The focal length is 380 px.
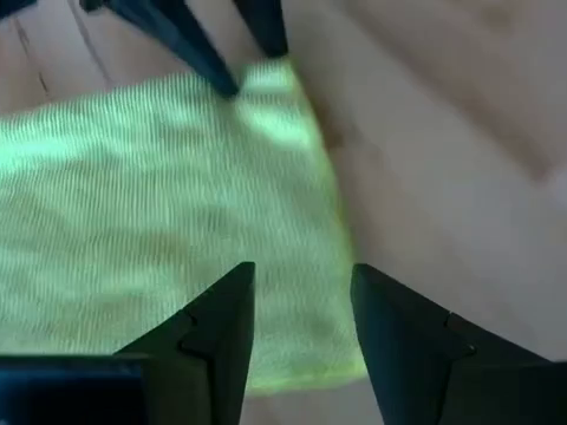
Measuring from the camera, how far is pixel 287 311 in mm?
134

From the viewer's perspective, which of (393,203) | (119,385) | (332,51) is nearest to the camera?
(119,385)

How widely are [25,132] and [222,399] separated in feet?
0.634

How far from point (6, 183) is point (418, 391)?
0.675 feet

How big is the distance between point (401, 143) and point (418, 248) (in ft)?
0.160

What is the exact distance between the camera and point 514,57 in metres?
0.182

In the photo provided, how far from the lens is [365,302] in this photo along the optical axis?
9.3cm

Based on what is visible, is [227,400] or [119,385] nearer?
[119,385]

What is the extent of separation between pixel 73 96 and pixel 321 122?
0.465ft

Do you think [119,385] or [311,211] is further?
[311,211]

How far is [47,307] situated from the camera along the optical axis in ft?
0.495

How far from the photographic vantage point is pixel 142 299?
147 mm

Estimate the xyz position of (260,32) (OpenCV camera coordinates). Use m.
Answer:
(-0.012, -0.090, 0.192)

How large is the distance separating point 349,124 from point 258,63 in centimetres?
6.2

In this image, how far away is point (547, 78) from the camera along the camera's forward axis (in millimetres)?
173

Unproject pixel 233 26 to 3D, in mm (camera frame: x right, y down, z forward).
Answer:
(-29, -106, 218)

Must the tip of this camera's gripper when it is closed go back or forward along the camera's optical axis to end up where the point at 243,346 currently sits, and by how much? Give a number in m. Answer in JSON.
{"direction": "back", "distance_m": 0.026}

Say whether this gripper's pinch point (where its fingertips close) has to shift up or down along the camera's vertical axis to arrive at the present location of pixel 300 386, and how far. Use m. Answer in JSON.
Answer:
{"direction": "down", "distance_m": 0.036}

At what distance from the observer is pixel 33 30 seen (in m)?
0.251

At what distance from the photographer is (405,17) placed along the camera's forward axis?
20.5cm

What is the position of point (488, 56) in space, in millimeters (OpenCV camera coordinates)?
(98, -75, 184)

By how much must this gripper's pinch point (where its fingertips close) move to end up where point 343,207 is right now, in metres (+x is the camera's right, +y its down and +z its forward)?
(0.016, -0.022, 0.043)

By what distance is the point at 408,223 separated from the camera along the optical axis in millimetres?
146

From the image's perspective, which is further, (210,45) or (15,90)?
(15,90)

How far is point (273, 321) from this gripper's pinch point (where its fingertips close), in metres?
0.032

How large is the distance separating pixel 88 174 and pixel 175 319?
138 mm

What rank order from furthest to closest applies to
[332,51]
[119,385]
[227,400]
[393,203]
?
[332,51] > [393,203] > [227,400] > [119,385]
